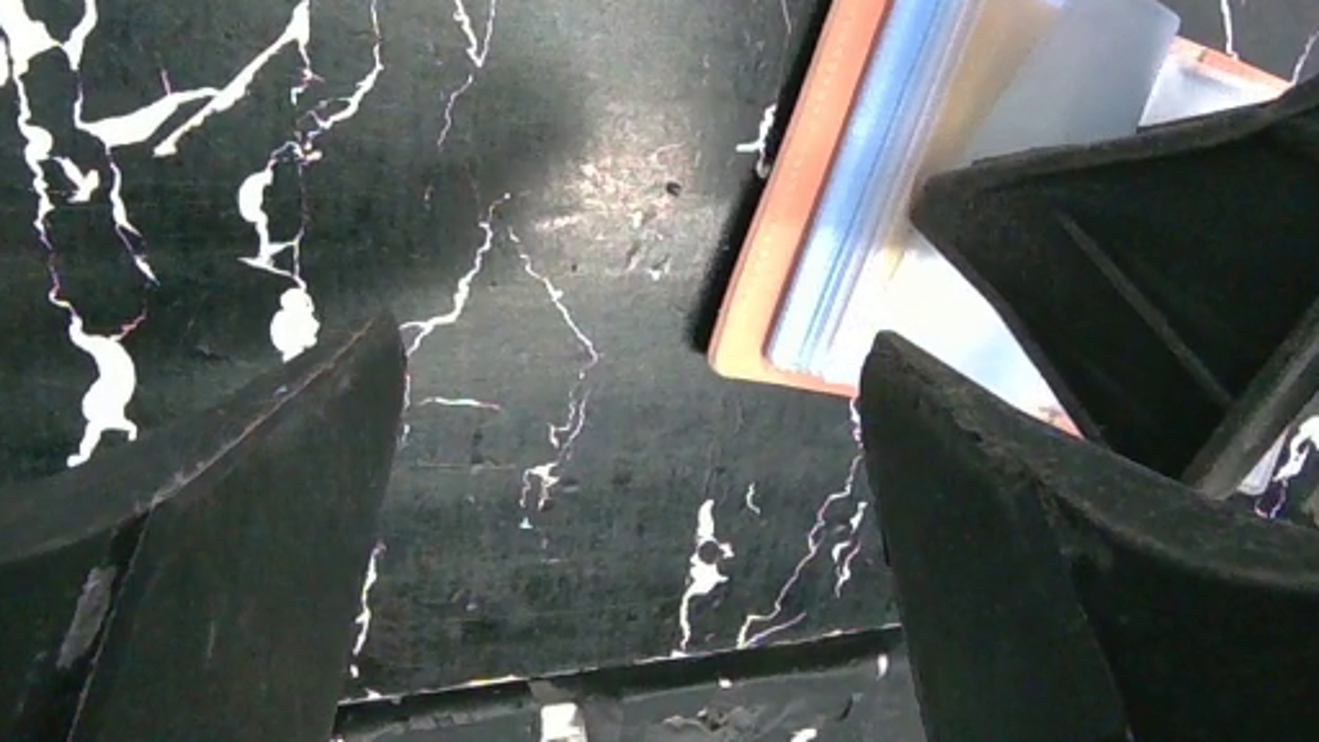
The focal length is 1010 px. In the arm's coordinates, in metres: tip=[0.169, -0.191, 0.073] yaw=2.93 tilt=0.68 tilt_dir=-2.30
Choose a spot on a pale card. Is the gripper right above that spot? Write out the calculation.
Pale card: at (1091, 60)
Spot straight below the gripper: (521, 239)
Offset right in the image ≈ 0.116 m
Offset up in the image ≈ 0.034 m
Image right, in the arm's axes = (cos(yaw), sin(yaw)) = (cos(2.93), sin(2.93)) = (-0.978, 0.210)
Image up, in the arm's axes = (-sin(yaw), cos(yaw)) = (-0.210, -0.978)
Move = offset right * image right + offset up * image up = 0.116 * (-0.978, 0.210) + 0.034 * (-0.210, -0.978) = (-0.121, -0.009) m
Target = tip + move = (0.169, -0.191) + (-0.121, -0.009) = (0.048, -0.200) m
Length of the move = sqrt((-0.121)^2 + (-0.009)^2) = 0.121 m
Lined up (within 0.02 m)? 0.121 >= 0.02, so no
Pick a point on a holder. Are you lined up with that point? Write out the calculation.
Holder: at (792, 191)
Spot straight below the gripper: (521, 239)
Offset right in the image ≈ 0.057 m
Offset up in the image ≈ 0.006 m
Image right, in the arm's axes = (cos(yaw), sin(yaw)) = (cos(2.93), sin(2.93)) = (-0.978, 0.210)
Image up, in the arm's axes = (-sin(yaw), cos(yaw)) = (-0.210, -0.978)
Move = offset right * image right + offset up * image up = 0.057 * (-0.978, 0.210) + 0.006 * (-0.210, -0.978) = (-0.057, 0.006) m
Target = tip + move = (0.169, -0.191) + (-0.057, 0.006) = (0.112, -0.185) m
Length of the move = sqrt((-0.057)^2 + 0.006^2) = 0.057 m
Lined up (within 0.02 m)? 0.057 >= 0.02, so no
